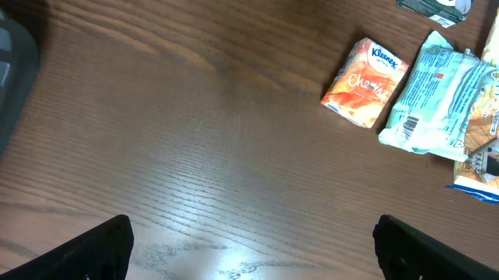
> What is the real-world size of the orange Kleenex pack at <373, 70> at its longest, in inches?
2.9 inches
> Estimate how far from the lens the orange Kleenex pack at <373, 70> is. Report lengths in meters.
0.239 meters
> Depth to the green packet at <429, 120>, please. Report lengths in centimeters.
23.9 centimeters
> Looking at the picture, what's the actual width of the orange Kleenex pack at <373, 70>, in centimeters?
5.3 centimeters
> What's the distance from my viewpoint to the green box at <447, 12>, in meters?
0.249 meters
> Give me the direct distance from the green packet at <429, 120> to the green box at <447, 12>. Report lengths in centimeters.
11.2 centimeters
